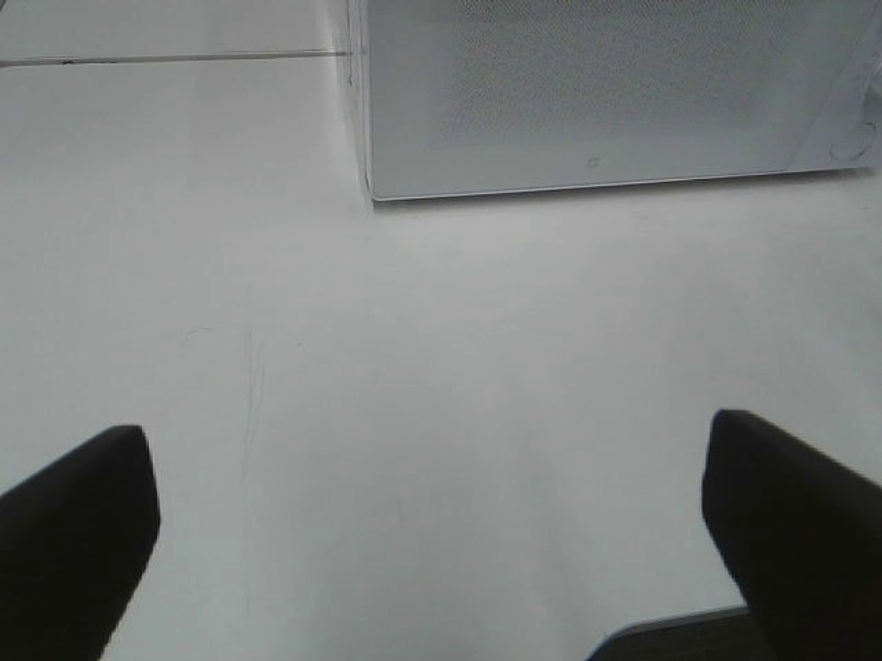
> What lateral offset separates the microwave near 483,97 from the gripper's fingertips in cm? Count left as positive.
-3.5
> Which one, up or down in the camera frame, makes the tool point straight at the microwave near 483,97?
up
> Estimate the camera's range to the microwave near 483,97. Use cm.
45.6
